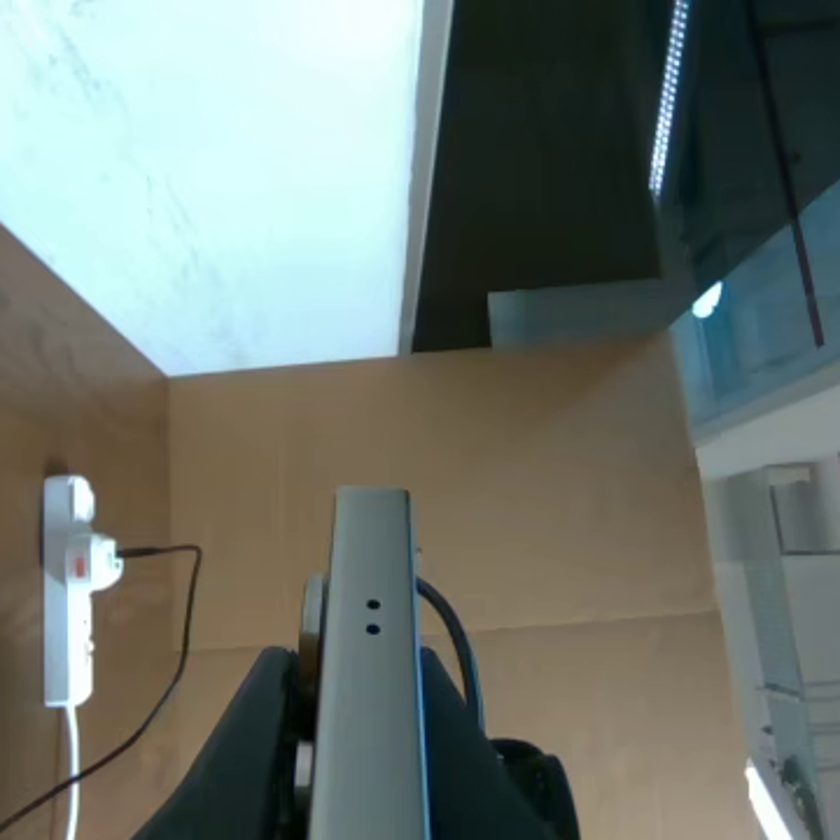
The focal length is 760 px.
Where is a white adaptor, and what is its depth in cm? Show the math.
Location: (80, 563)
Endpoints: (82, 479), (82, 701)
Size in the image = 701 - 479 = 222 px
Real size ~ 20.3 cm
Distance from the camera = focal length * real size / size in the image = 760 * 20.3 / 222 = 69.5 cm
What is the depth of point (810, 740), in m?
2.830
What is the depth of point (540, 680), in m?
1.030
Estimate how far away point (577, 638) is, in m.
1.036
